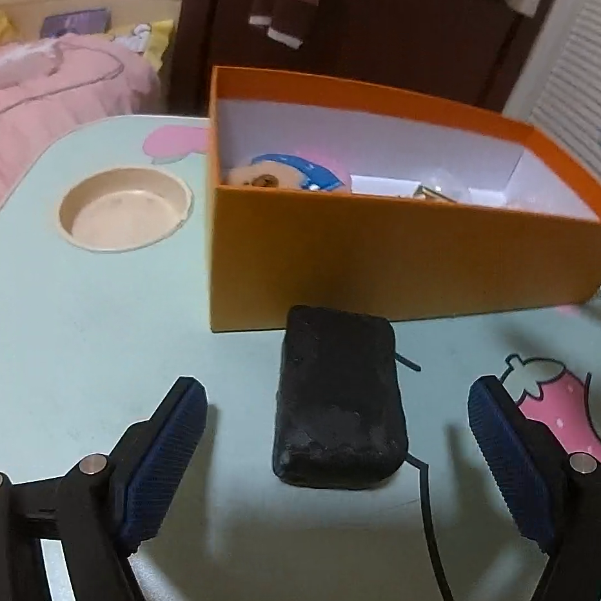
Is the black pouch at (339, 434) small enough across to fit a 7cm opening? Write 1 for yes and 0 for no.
1
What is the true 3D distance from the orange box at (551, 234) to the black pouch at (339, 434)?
12.6cm
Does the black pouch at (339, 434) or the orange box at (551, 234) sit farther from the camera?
the orange box
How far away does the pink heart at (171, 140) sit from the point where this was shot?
24.7cm
